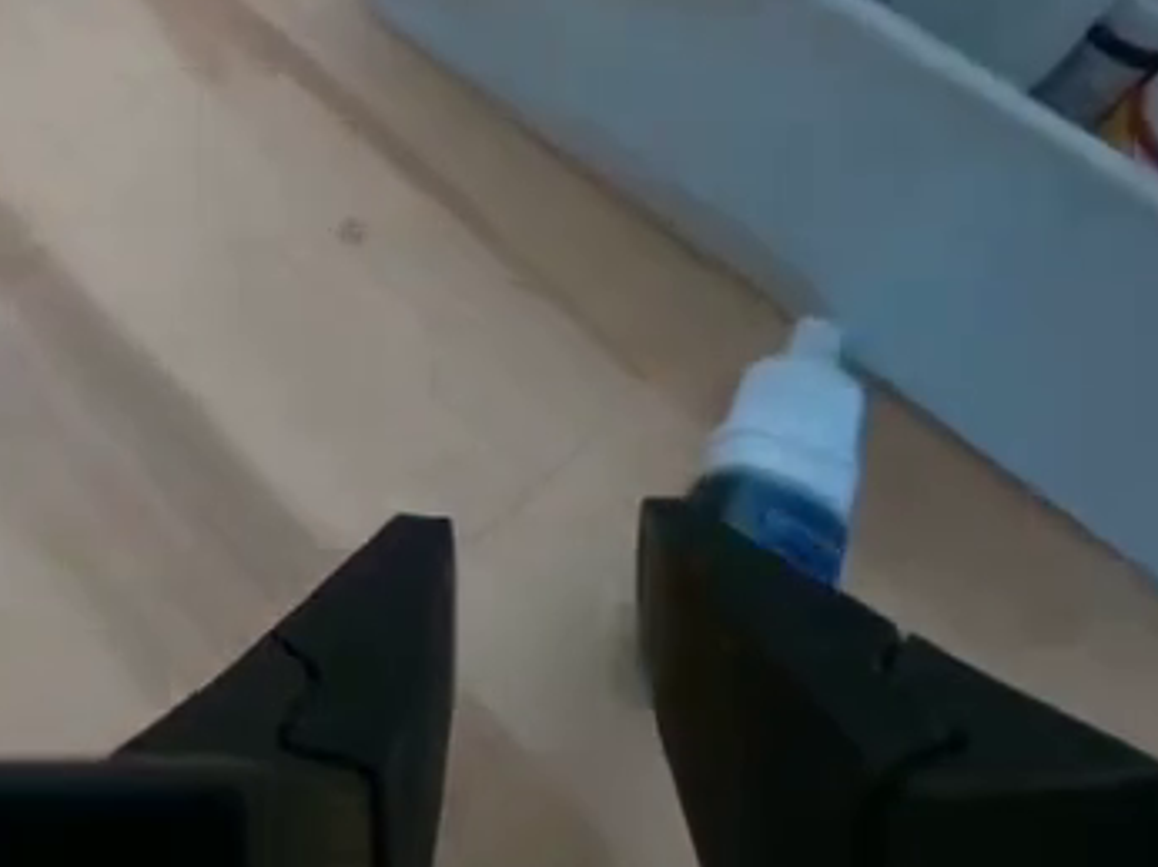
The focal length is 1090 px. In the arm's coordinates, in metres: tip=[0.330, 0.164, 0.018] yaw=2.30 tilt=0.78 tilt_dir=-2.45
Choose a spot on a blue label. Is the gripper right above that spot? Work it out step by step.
Blue label: pixel (801, 527)
Going straight down, the gripper lands at: (518, 600)
Error right in the image ≈ 0.029 m
Error up in the image ≈ 0.004 m
Image right, in the arm's axes = (cos(yaw), sin(yaw)) = (cos(2.30), sin(2.30)) = (-0.666, 0.746)
Image up, in the arm's axes = (-sin(yaw), cos(yaw)) = (-0.746, -0.666)
Move = error right × image right + error up × image up = 0.029 × (-0.666, 0.746) + 0.004 × (-0.746, -0.666) = (-0.022, 0.019) m
New position = tip + move = (0.330, 0.164) + (-0.022, 0.019) = (0.308, 0.183) m
Distance to move = √((-0.022)² + 0.019²) = 0.029 m
Lined up (within 0.02 m)? 0.029 ≥ 0.02, so no
